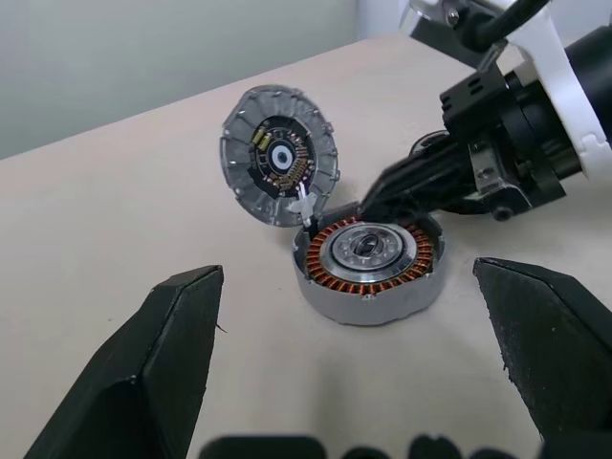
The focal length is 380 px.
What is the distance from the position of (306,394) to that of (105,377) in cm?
11.9

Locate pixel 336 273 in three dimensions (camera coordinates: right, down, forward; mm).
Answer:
(15, 20, 191)

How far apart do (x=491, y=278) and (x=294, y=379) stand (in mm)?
107

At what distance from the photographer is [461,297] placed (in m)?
0.198

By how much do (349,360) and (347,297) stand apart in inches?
1.14

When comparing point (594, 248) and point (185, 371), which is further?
point (594, 248)

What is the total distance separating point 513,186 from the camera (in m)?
0.141

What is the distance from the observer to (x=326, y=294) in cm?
18.4

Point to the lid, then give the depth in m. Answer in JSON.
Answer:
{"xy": [278, 154], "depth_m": 0.211}

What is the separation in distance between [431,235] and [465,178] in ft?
0.120

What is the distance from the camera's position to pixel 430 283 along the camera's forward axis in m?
0.185

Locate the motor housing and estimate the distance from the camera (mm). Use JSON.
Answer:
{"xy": [369, 273], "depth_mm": 187}

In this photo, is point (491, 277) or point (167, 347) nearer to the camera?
point (167, 347)

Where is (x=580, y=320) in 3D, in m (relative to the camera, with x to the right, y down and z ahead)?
(0.048, 0.015, 0.067)

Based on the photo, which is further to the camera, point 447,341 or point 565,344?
point 447,341

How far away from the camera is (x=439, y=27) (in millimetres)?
144

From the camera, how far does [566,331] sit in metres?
0.069

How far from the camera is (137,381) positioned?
2.31 inches

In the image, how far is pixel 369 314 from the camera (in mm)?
182
